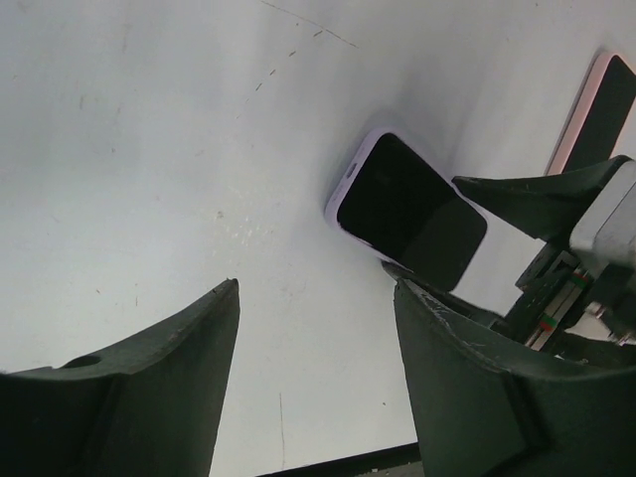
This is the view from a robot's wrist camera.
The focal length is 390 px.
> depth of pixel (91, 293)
Approximately 19.3 centimeters.
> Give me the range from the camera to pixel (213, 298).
11.7 centimeters, roughly.
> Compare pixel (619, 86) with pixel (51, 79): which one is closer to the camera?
That's pixel (51, 79).
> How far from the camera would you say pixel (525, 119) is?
It's about 32.2 centimeters away.
